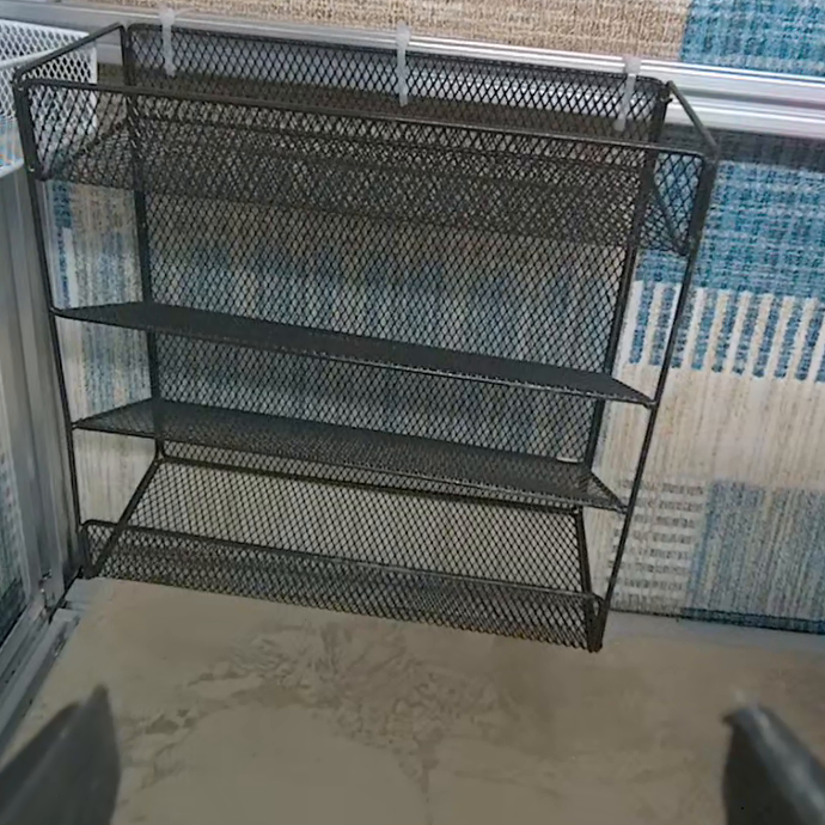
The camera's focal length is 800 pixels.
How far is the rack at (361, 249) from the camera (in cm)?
57.2
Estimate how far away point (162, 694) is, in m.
0.531
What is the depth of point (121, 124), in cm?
49.3
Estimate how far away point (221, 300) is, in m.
0.570
